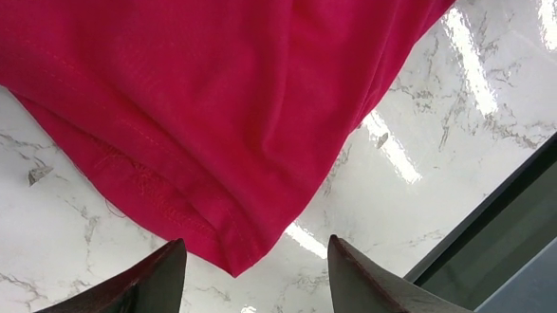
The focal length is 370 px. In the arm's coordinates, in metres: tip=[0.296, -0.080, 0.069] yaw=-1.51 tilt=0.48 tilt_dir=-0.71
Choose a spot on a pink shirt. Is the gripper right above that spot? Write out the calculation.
Pink shirt: at (216, 97)
Where the gripper would land: (219, 186)
Error right in the image ≈ 0.002 m
Error up in the image ≈ 0.047 m
Image right, in the arm's axes = (cos(yaw), sin(yaw)) = (cos(-1.51), sin(-1.51)) = (0.061, -0.998)
Image up, in the arm's axes = (-sin(yaw), cos(yaw)) = (0.998, 0.061)
Move = error right × image right + error up × image up = 0.002 × (0.061, -0.998) + 0.047 × (0.998, 0.061) = (0.047, 0.001) m
New position = tip + move = (0.296, -0.080) + (0.047, 0.001) = (0.343, -0.079) m
Distance to move = √(0.047² + 0.001²) = 0.047 m
Lined up (within 0.02 m)? 0.047 ≥ 0.02, so no
